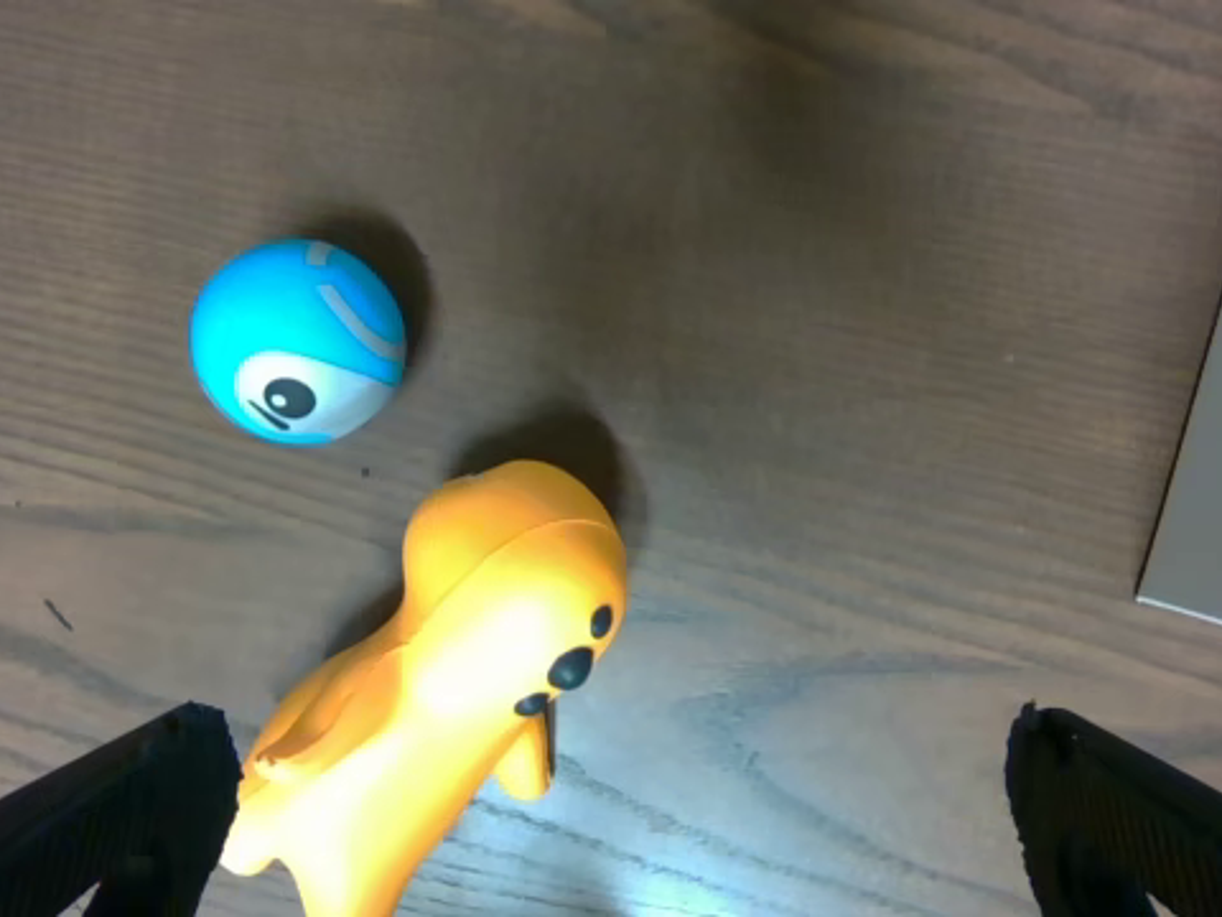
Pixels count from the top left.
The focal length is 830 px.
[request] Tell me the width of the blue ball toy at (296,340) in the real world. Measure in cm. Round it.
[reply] The span of the blue ball toy at (296,340) from edge to edge is 6 cm.
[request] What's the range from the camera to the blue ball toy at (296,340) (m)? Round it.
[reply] The distance from the camera to the blue ball toy at (296,340) is 0.22 m.
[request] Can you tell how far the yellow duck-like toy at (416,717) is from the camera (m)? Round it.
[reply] Measured from the camera, the yellow duck-like toy at (416,717) is 0.21 m away.
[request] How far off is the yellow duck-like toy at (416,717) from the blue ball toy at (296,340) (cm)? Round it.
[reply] The straight-line distance between the blue ball toy at (296,340) and the yellow duck-like toy at (416,717) is 10 cm.
